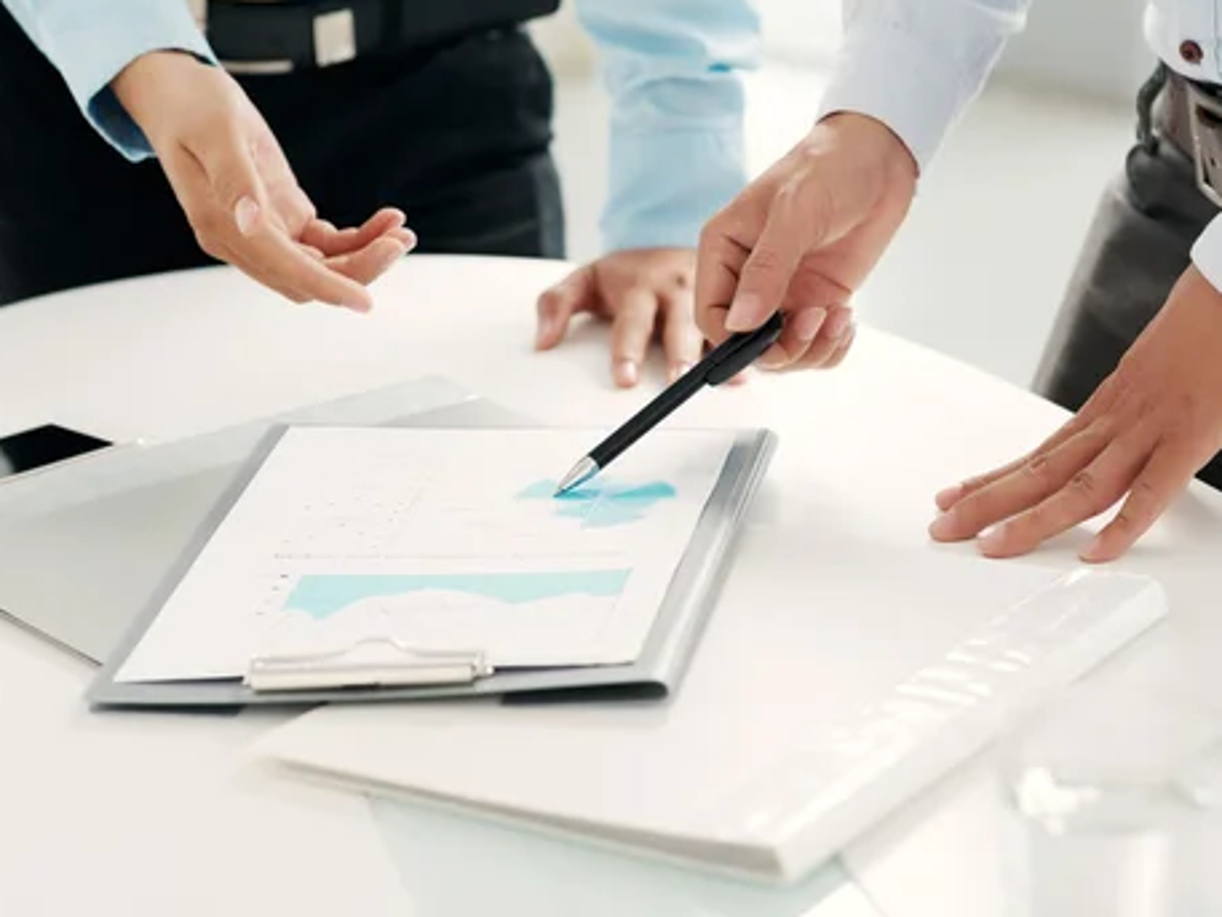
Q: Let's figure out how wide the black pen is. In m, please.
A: 0.01 m
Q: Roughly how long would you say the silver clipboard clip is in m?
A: 0.09 m
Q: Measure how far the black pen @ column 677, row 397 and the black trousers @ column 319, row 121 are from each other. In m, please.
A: 0.51 m
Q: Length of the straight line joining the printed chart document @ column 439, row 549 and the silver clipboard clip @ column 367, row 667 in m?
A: 0.11 m
